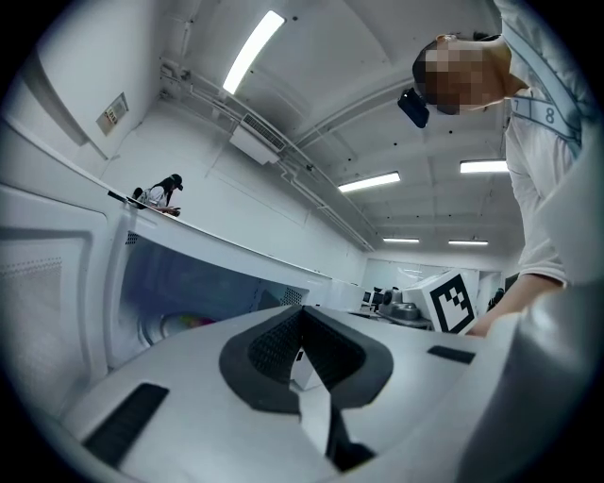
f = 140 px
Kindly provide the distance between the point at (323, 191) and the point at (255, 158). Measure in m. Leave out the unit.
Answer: 2.114
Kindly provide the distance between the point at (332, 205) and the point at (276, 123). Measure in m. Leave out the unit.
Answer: 2.779
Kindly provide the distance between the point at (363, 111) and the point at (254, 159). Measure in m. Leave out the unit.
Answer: 2.463
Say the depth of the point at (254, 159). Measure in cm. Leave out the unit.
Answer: 298.4
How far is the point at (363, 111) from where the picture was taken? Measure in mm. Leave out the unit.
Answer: 1733
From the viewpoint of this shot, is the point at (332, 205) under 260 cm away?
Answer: Nope
